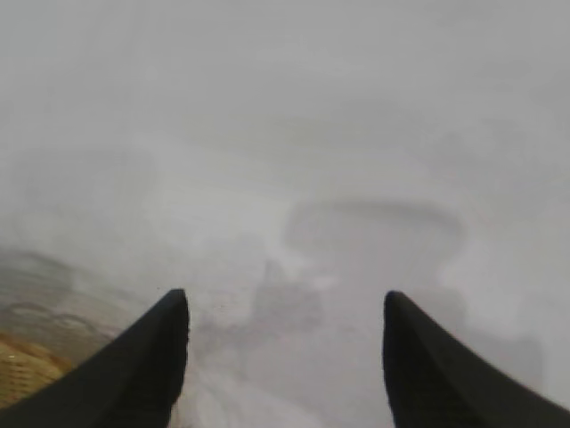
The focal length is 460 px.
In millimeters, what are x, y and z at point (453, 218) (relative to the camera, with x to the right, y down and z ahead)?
(87, 8, 241)

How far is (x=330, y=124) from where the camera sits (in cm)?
26.2

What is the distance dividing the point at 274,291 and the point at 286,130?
3.64 inches

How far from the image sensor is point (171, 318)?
103 millimetres

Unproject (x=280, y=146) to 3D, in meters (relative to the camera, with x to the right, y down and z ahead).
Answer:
(-0.005, -0.033, 0.266)

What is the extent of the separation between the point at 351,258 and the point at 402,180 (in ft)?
0.166

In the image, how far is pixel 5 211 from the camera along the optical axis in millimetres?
295

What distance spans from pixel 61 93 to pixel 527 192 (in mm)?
286

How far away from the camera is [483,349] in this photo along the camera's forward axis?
0.751 feet

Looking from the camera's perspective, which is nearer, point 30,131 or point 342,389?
point 342,389

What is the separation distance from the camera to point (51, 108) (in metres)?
0.301

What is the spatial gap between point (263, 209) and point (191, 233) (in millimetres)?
45

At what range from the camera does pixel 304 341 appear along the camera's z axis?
0.809 feet

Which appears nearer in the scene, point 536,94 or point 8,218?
point 536,94

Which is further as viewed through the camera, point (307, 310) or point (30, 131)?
point (30, 131)

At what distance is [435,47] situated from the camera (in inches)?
10.09

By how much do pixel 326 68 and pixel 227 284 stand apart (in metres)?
0.138

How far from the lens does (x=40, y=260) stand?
0.285 meters

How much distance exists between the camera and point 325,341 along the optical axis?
24.4 centimetres

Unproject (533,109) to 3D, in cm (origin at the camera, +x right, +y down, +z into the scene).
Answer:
(12.8, -5.0, 24.1)

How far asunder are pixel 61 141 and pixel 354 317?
8.37 inches
